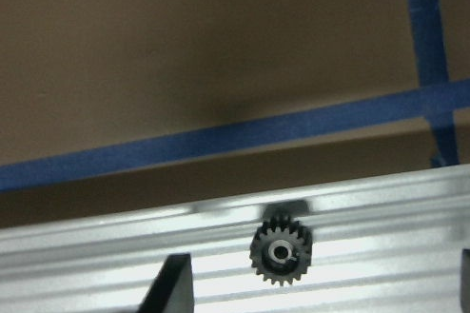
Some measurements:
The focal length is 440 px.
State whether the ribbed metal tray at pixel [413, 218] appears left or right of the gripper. right
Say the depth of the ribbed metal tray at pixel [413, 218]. roughly 0.160 m
